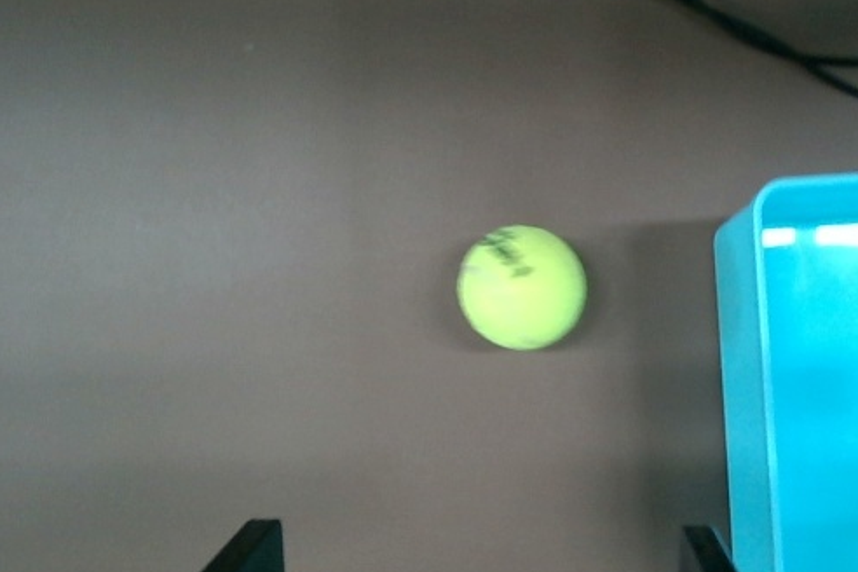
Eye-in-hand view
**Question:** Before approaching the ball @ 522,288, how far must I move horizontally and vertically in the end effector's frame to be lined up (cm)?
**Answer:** 0.8 centimetres right, then 4.1 centimetres up

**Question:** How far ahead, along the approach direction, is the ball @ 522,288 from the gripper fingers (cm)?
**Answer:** About 18.7 centimetres

